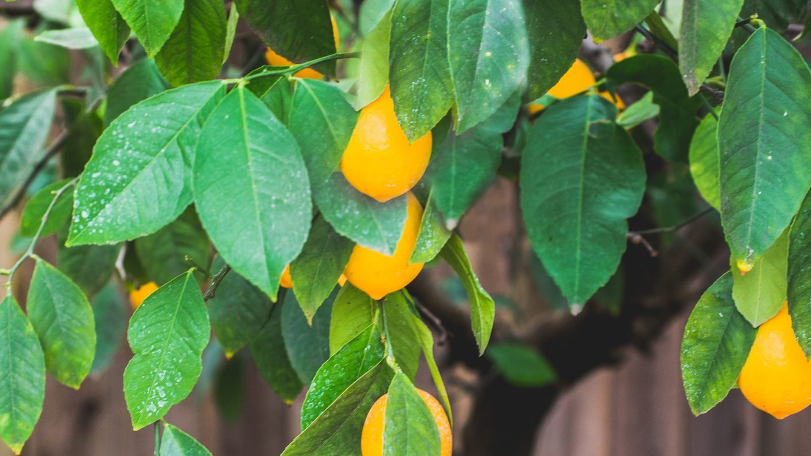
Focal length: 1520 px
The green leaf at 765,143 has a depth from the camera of 31.0 inches.
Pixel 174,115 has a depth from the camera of 31.1 inches.
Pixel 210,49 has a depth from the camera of 33.1 inches.
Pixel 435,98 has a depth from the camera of 30.6 inches.
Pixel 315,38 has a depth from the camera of 33.2 inches.
